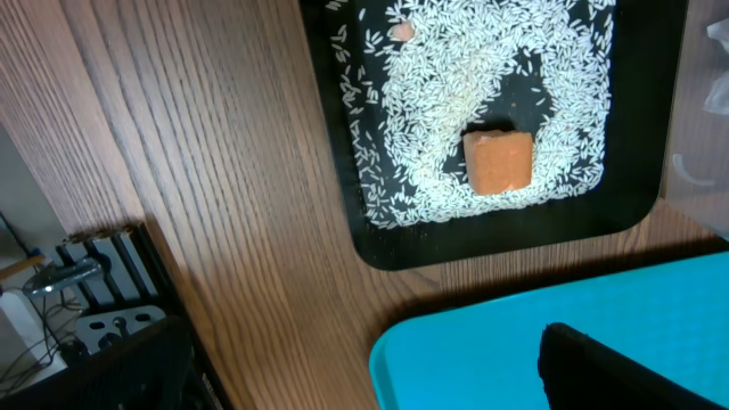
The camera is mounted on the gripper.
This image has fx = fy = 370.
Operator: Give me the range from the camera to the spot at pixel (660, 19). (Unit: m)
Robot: 0.209 metres
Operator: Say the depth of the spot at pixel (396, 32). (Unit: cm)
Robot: 21.3 centimetres
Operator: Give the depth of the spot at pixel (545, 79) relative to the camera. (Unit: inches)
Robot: 8.9 inches
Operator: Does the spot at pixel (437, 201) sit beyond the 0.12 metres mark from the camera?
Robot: Yes
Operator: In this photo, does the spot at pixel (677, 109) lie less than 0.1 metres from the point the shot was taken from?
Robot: No
